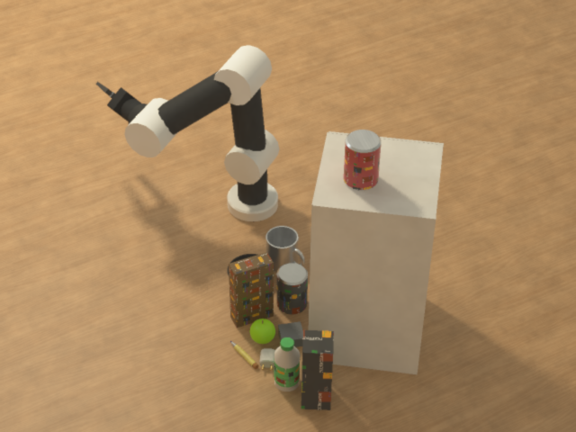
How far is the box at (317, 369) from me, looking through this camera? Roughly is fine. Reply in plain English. Somewhere near 2.7 m.
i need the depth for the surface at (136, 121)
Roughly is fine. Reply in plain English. It's 3.0 m away.
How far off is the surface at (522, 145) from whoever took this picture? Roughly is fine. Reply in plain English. Roughly 3.5 m.
